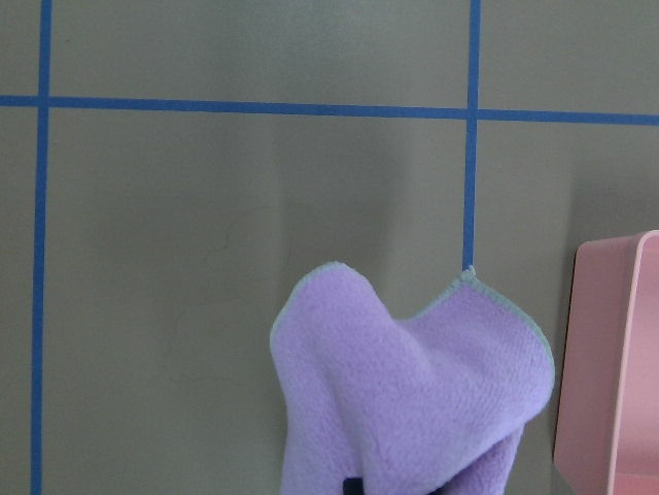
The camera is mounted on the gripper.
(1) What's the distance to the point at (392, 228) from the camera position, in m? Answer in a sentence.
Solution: Along the camera's viewing axis, the point at (392, 228) is 0.450 m out.
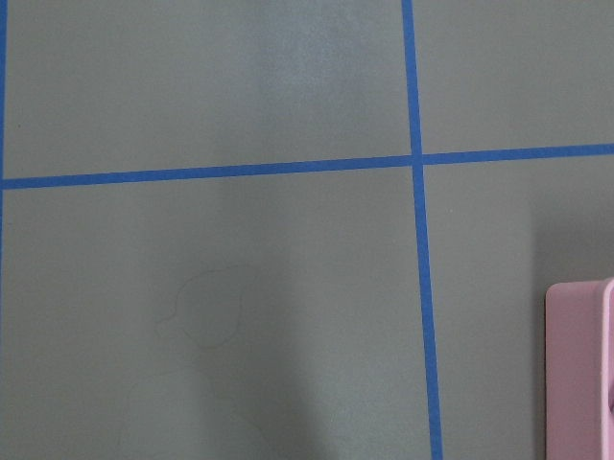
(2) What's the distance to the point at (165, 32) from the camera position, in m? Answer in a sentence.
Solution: Along the camera's viewing axis, the point at (165, 32) is 0.429 m out.
